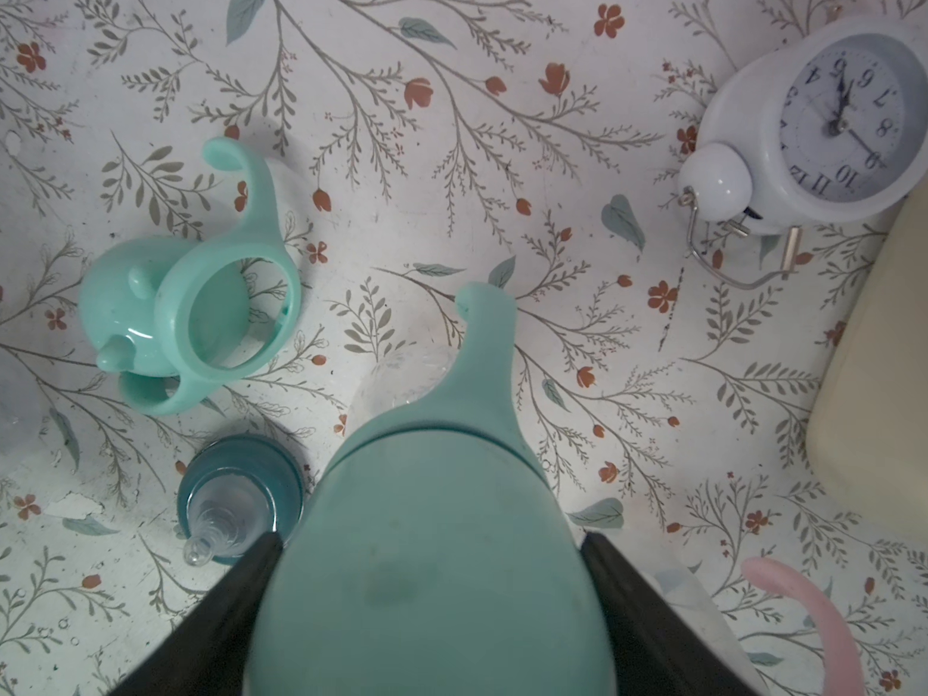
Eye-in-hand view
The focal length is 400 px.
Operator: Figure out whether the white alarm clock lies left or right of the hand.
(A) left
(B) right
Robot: (B)
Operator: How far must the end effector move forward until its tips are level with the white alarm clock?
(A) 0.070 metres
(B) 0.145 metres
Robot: (B)
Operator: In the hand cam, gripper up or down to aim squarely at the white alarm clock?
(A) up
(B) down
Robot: (A)
